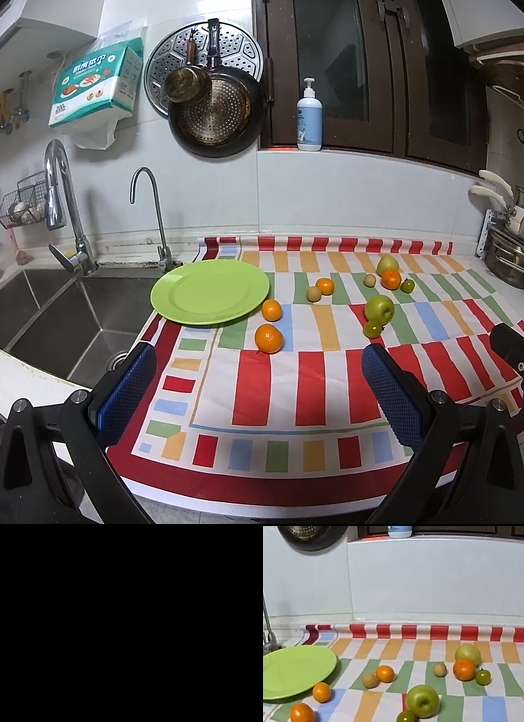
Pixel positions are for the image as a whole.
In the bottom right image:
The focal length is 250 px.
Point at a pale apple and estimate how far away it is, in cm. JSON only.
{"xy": [467, 653], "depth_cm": 47.6}
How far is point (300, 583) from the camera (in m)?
0.600
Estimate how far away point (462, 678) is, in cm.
44.8
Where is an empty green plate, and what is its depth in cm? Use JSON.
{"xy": [289, 672], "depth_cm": 47.2}
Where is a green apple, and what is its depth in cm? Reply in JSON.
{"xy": [422, 700], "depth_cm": 35.2}
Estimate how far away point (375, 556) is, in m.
0.560
